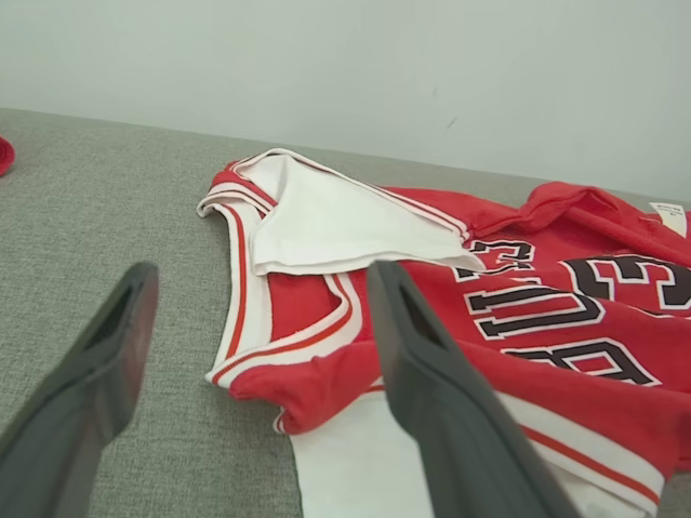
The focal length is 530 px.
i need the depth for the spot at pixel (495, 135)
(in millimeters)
about 668 mm
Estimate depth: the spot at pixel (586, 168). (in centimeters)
about 71 cm
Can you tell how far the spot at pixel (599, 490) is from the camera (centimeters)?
about 21 cm
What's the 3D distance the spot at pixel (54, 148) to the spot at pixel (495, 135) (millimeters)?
about 509 mm
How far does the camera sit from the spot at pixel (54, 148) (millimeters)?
about 336 mm
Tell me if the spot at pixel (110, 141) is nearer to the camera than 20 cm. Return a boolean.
false
